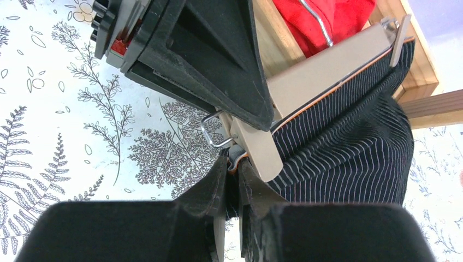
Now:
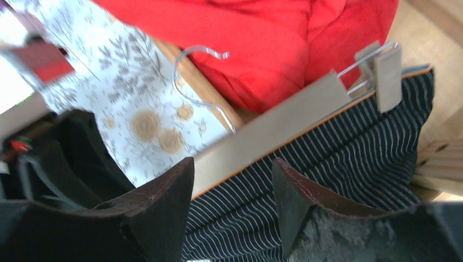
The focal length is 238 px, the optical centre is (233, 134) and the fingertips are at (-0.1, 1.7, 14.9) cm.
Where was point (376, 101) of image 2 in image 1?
[391, 56]
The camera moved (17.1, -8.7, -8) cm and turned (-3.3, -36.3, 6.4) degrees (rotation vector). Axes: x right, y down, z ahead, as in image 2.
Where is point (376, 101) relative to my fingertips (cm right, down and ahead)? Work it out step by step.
In image 1: (391, 56)
Lens distortion: small
With the camera's turn undone = (391, 56) rotated by (3.3, 36.3, -6.4) degrees = (868, -143)
Parallax in x = 868 - 376 = 492 px
Pixels from centre = 868 - 233 = 635 px
Depth = (focal length * move right - pixels from centre * move ahead) / parallax = (238 * 17.1 - 635 * (-8)) / 492 = (4069.8 - (-5080)) / 492 = 9149.8 / 492 = 18.6 cm
Right of the camera = (x - centre x) * depth / focal length = (376 - 233) * 18.6 / 238 = 11.2 cm
Down from the camera = (y - centre y) * depth / focal length = (101 - 134) * 18.6 / 238 = -2.6 cm
Offset = (right, down, depth) - fingertips = (11.2, -2.6, 18.6) - (-0.1, 1.7, 14.9) = (11.3, -4.3, 3.7) cm
Would closing now pinch that exact spot? no
